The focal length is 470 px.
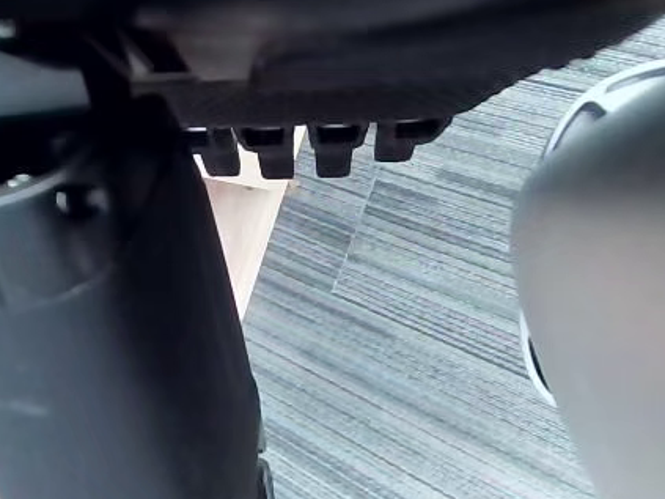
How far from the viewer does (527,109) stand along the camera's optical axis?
59.4 cm

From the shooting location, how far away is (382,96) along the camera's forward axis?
71 millimetres

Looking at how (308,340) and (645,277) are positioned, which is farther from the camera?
(308,340)

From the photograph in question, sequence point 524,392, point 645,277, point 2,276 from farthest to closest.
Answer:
point 524,392 > point 645,277 > point 2,276

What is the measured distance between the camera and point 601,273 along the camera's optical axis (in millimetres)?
118

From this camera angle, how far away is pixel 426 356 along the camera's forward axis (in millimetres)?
636

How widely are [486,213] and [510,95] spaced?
0.470 ft

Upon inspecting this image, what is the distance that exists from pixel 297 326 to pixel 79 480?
2.092 feet

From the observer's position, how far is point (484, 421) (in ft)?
2.02

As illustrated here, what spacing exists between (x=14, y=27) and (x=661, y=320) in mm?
122

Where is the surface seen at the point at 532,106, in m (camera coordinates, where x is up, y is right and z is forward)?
(0.169, 0.234, 0.592)

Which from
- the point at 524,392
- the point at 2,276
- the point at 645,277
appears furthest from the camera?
the point at 524,392

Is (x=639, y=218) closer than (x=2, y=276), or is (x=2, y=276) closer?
(x=2, y=276)

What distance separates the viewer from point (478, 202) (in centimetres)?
61.2

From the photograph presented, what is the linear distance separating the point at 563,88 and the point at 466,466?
47.3 cm

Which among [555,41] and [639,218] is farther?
[639,218]

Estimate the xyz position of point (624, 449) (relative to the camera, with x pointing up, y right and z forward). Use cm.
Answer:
(-4.7, 6.8, 12.0)

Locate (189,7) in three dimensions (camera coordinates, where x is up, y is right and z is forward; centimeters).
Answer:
(2.5, -1.5, 4.7)

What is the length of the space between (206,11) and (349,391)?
65.9cm

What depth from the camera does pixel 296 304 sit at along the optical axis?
0.69m

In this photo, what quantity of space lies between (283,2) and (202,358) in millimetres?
45

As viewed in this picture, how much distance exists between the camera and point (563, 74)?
58.2 centimetres

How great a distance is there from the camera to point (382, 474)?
65.7cm
